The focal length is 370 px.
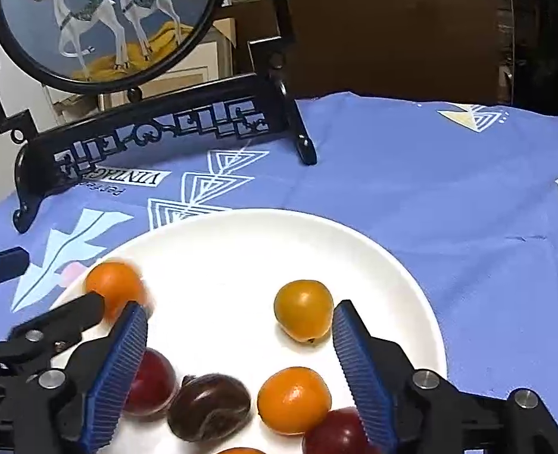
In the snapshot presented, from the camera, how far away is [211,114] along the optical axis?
1.417ft

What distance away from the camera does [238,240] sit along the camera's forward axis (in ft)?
0.92

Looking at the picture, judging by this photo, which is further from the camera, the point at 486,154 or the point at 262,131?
the point at 262,131

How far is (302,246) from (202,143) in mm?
255

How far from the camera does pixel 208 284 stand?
0.876 ft

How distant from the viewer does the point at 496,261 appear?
0.24 m

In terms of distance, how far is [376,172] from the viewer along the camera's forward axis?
36.7 cm

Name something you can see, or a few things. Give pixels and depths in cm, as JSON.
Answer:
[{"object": "plate", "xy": [227, 249], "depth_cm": 28.1}, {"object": "dark passion fruit", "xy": [209, 407], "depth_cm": 15.4}]

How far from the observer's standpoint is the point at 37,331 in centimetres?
11.7

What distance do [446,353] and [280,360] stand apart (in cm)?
10.2

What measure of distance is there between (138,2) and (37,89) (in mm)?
1137

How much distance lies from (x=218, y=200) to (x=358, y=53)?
82.8 centimetres

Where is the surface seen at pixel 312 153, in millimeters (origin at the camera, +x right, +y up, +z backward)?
(37, 80, -398)

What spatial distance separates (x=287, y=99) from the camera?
40.2cm

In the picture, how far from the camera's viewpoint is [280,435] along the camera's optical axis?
0.17 metres

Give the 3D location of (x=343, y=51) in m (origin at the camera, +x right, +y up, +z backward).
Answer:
(0.201, 0.514, -0.991)

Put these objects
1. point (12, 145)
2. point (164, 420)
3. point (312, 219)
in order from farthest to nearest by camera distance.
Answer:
1. point (12, 145)
2. point (312, 219)
3. point (164, 420)

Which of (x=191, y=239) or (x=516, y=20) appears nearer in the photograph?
(x=191, y=239)
